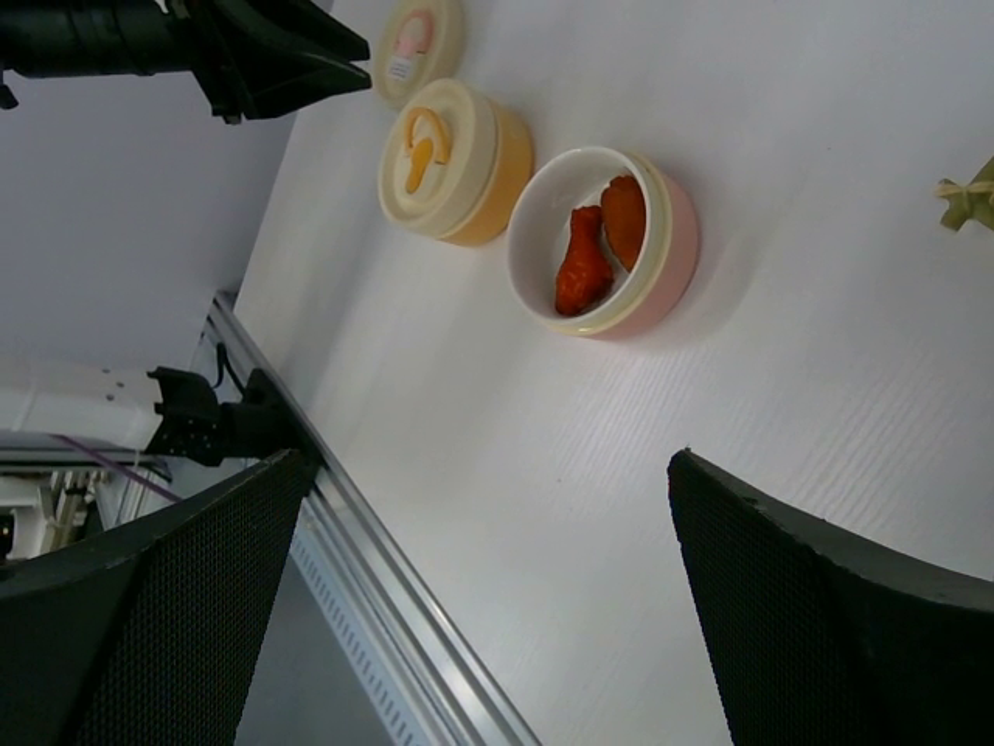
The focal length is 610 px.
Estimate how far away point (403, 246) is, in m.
0.582
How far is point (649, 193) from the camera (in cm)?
33.5
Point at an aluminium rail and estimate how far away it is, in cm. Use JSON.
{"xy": [389, 622], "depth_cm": 53.8}
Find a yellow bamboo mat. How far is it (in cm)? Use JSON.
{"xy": [971, 199], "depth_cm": 25.3}
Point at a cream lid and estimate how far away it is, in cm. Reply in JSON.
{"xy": [458, 148], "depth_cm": 43.7}
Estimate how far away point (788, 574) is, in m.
0.090
